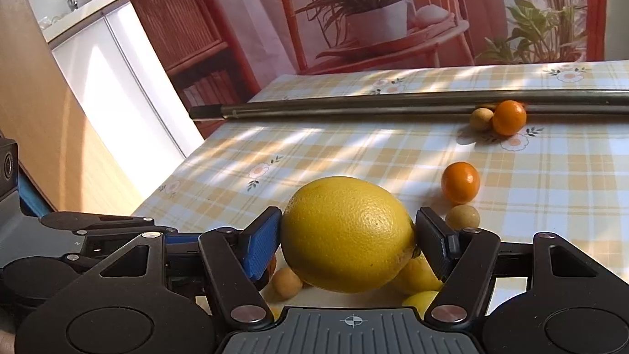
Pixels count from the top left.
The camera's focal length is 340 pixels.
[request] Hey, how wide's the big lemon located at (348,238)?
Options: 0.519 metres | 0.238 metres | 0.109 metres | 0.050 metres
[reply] 0.050 metres
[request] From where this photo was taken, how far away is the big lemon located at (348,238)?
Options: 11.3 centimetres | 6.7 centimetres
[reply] 11.3 centimetres
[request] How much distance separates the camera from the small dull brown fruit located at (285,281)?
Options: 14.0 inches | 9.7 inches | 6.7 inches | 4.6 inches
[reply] 9.7 inches
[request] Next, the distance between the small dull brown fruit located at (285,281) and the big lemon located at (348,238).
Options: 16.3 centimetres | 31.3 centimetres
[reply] 16.3 centimetres
